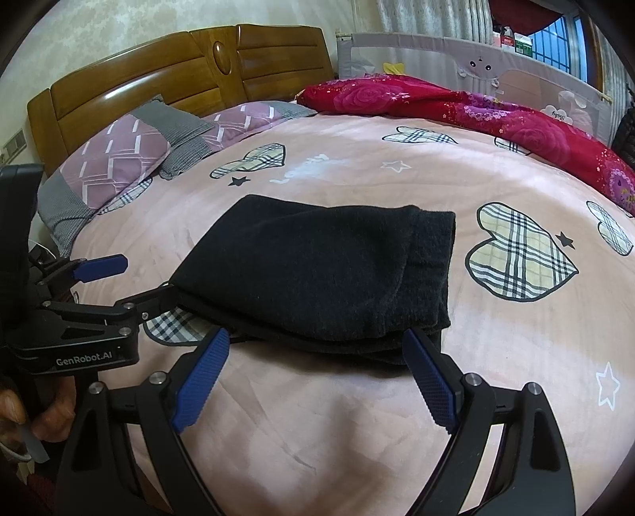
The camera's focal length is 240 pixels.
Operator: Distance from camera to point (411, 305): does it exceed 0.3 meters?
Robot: No
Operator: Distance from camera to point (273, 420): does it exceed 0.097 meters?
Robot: Yes
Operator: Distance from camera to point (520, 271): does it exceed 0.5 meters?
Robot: No
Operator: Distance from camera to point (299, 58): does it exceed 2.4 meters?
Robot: No
